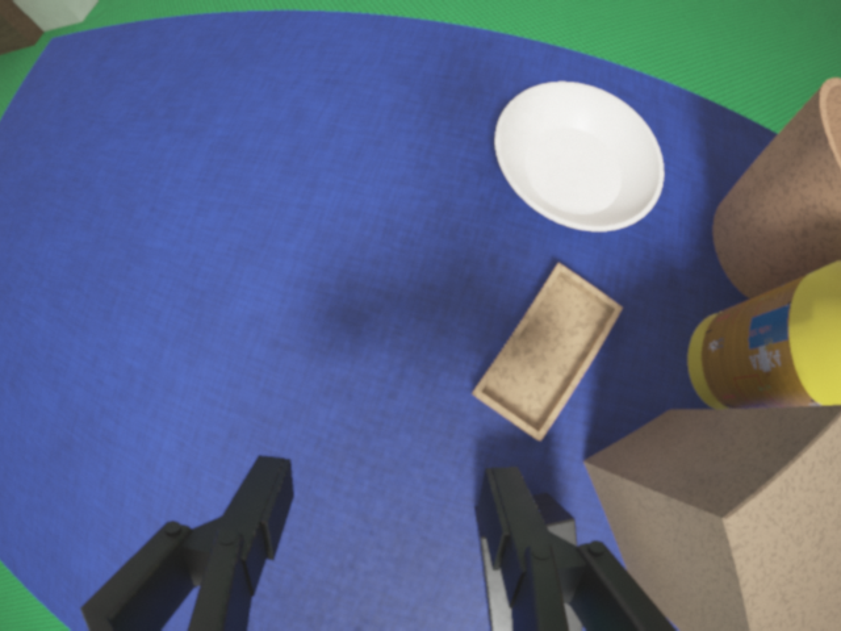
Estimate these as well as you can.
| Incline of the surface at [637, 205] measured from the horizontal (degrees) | 55° |
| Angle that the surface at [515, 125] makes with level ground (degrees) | 52° |
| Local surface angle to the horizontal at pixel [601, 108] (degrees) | 54° |
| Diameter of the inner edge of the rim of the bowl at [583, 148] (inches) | 4 inches |
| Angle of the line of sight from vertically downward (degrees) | 12° |
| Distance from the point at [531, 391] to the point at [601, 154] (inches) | 6 inches |
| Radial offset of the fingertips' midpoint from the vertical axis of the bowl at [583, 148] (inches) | 7 inches |
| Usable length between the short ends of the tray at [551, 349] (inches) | 3 inches |
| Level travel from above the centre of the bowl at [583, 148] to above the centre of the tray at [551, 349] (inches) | 4 inches |
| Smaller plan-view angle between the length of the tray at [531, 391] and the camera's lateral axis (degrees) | 54° |
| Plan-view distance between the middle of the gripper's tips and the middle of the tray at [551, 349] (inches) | 3 inches |
